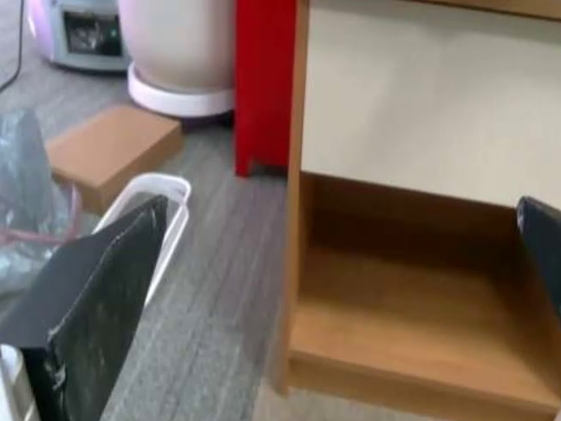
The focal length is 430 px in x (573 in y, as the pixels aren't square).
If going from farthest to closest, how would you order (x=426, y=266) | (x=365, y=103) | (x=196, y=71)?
1. (x=196, y=71)
2. (x=426, y=266)
3. (x=365, y=103)

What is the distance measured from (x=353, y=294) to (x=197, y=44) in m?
0.628

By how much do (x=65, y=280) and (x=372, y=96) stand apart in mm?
367

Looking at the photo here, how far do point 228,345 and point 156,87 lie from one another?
63.3cm

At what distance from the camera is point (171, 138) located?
1.067 m

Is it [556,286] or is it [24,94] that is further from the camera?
[24,94]

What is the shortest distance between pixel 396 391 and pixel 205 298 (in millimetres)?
339

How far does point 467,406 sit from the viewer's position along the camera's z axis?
0.568 meters

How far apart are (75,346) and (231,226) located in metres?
0.802

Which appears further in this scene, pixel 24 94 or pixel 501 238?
pixel 24 94

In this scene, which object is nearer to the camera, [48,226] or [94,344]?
[94,344]

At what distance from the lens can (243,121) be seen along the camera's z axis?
3.180 ft

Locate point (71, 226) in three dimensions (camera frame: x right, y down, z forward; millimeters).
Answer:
(-372, 20, 778)

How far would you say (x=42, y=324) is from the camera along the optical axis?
0.267ft

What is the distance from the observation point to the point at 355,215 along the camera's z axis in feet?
2.654

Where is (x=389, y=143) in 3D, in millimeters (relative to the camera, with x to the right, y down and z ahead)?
(114, -52, 436)

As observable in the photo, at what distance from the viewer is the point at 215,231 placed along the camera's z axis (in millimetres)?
874

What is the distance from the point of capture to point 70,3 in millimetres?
1316

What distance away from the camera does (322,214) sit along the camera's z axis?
2.642 feet

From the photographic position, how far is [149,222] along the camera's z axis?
0.117m

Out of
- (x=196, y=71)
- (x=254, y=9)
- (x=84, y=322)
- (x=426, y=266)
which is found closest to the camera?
(x=84, y=322)

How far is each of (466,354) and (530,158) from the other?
258 millimetres

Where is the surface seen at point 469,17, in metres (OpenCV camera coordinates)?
(0.170, -0.130, 0.370)
